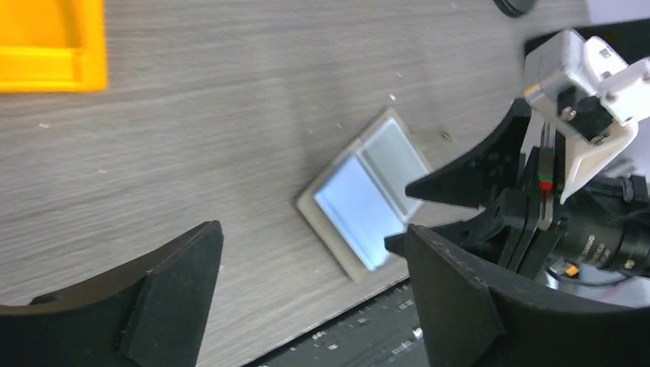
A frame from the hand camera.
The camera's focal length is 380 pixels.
- The surface at [486, 50] — depth?
- 50.4 cm
- which is deeper the surface at [111, 162] or the surface at [296, 178]
- the surface at [296, 178]
- Need the closer of the surface at [317, 210] and the surface at [481, 341] to the camera.
- the surface at [481, 341]
- Determine whether the surface at [451, 90] or the surface at [346, 299] is closer to the camera.
- the surface at [346, 299]
- What is the true 3D distance from the surface at [346, 299] to the surface at [481, 341]?
- 29.4 cm
